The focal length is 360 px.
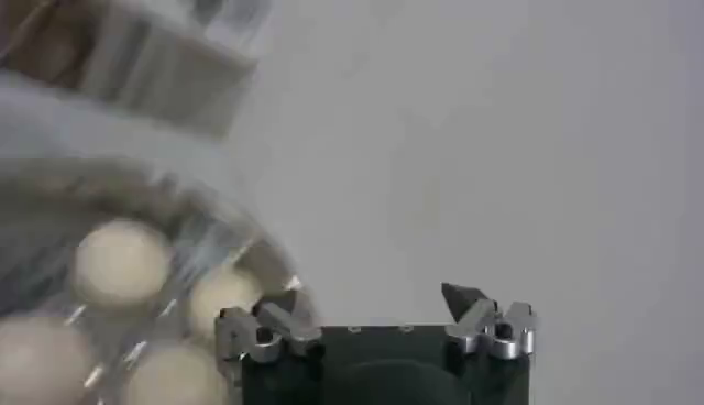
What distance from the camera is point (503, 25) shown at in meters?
0.454

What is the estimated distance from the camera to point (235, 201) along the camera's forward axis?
776 mm

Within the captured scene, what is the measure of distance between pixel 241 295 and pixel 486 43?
1.405 ft

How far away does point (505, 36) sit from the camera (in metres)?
0.449

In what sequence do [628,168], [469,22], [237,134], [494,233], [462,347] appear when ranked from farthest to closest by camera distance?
[237,134] > [469,22] > [494,233] > [628,168] > [462,347]

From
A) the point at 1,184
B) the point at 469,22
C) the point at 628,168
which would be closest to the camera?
the point at 1,184

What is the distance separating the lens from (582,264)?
0.363 metres

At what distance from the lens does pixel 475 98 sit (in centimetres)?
46.7

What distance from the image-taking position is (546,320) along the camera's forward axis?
1.241 feet

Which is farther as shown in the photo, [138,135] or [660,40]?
[138,135]

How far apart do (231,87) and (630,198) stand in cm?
86.7

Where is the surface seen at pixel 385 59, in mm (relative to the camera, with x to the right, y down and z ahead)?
(50, -240, 582)

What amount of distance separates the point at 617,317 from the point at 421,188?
0.868 feet

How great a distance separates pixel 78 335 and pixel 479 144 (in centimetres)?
44.9

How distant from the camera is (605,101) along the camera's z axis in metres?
0.366

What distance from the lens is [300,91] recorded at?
0.725 m

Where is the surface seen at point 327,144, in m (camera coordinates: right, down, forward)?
(-0.050, -0.114, 0.653)

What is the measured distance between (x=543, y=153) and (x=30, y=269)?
1.648 feet

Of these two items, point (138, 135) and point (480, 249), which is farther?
point (138, 135)

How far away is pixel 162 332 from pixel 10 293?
0.365ft

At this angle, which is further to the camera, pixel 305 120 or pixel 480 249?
pixel 305 120

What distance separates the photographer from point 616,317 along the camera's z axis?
337 millimetres

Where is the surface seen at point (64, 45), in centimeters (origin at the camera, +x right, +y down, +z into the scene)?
(-95.4, -53.2, 116.4)
